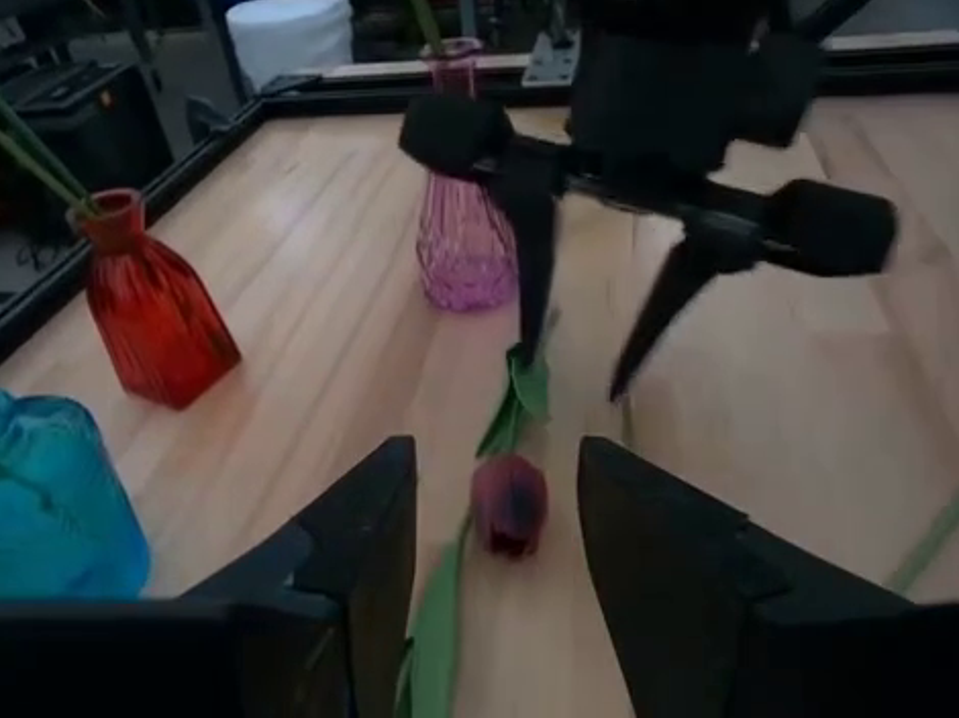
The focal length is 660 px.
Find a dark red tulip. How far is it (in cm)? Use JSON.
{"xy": [511, 494], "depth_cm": 25.9}
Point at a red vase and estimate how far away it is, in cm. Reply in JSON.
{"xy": [166, 337], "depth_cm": 35.0}
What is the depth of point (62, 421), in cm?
23.6
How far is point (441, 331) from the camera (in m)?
0.393
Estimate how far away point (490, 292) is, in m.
0.398
